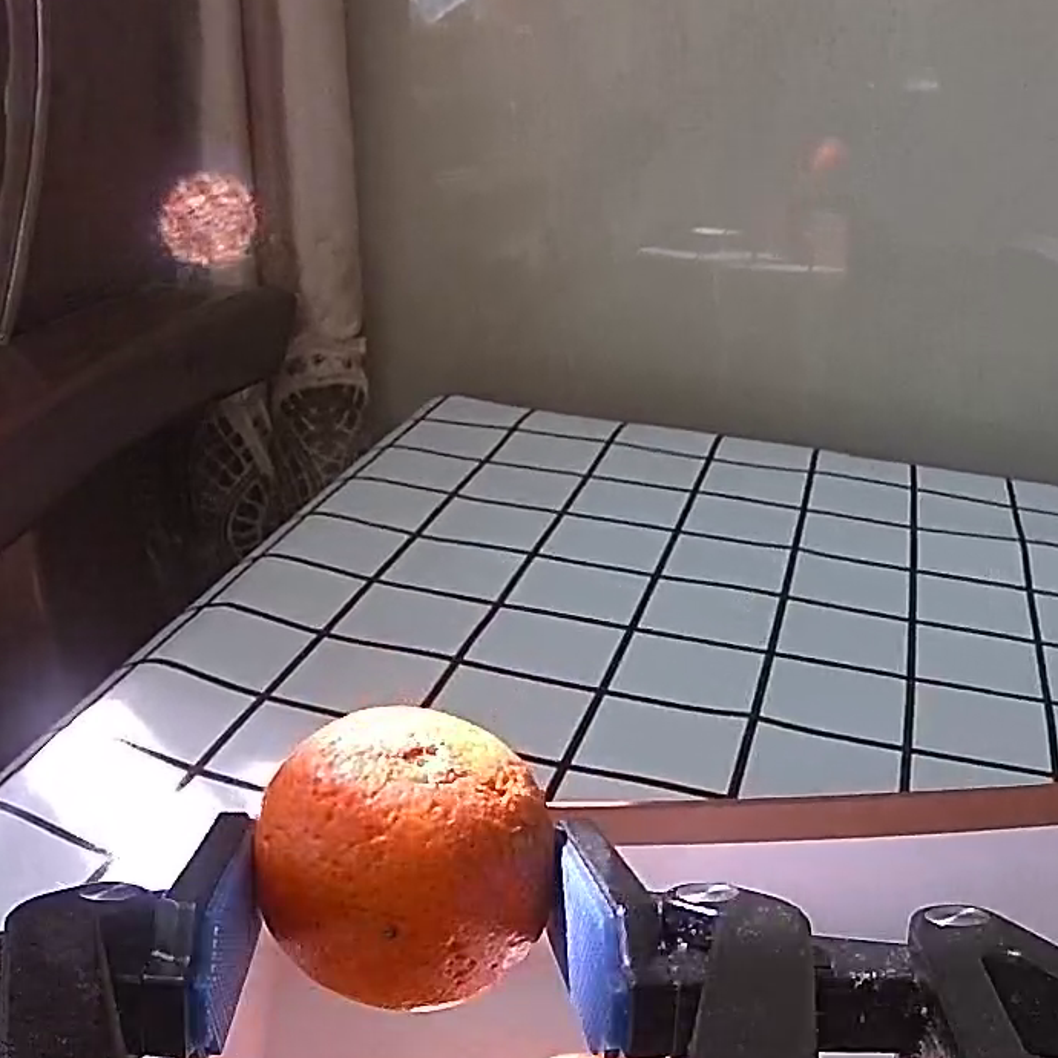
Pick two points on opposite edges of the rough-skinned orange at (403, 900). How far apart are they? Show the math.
Real size: about 3.9 cm
Edges: (403, 706), (403, 1012)
Size in pixels = 1012 - 706 = 306 px
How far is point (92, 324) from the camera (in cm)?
46.0
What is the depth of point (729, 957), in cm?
8.9
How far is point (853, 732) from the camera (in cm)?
31.7
